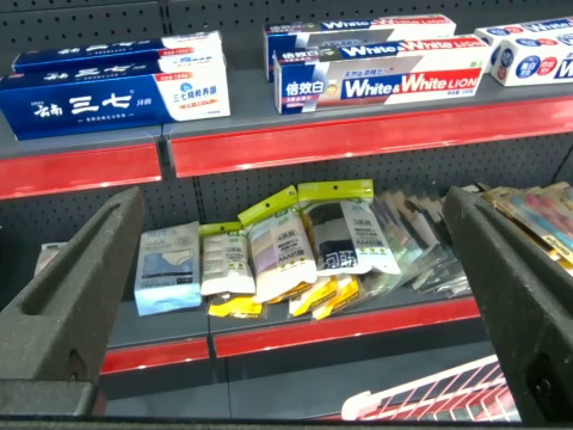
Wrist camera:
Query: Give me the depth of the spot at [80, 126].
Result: 391 mm.
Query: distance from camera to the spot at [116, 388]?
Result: 980 mm.
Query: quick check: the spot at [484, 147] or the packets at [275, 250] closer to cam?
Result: The packets at [275, 250].
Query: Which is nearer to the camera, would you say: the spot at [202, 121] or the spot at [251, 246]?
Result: The spot at [202, 121].
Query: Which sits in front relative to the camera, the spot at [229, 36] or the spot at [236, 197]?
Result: The spot at [229, 36].
